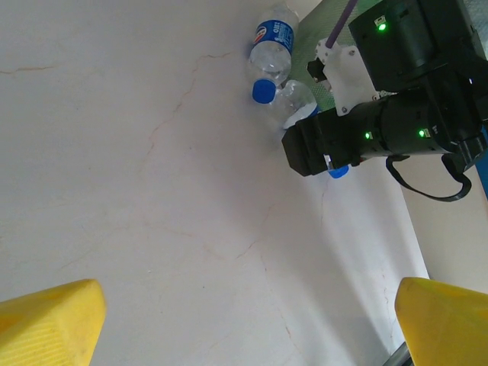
The blue cap near (x=264, y=88) — how much sideways and how much up or down to line up? I need it in mm. -> 23 right, 14 up
left/right distance from the fingertips to the bottle near (x=270, y=59)
I need it in mm. -> 31 right
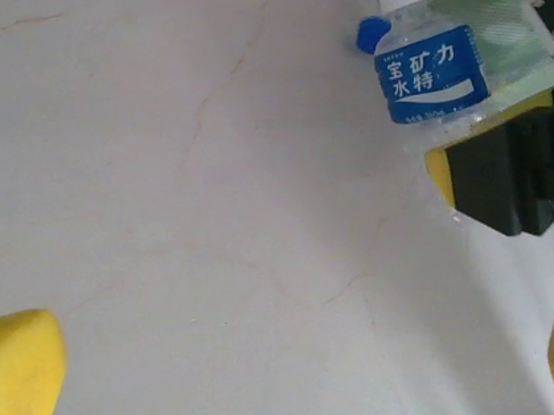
left/right distance from the fingertips to the blue cap near (x=365, y=40)
I need it in mm. -> 53 right
